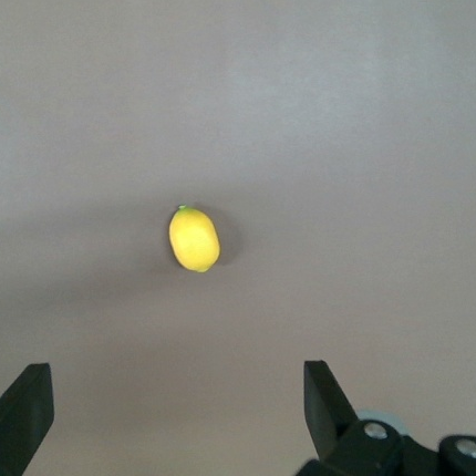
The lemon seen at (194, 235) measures 0.059 meters across.
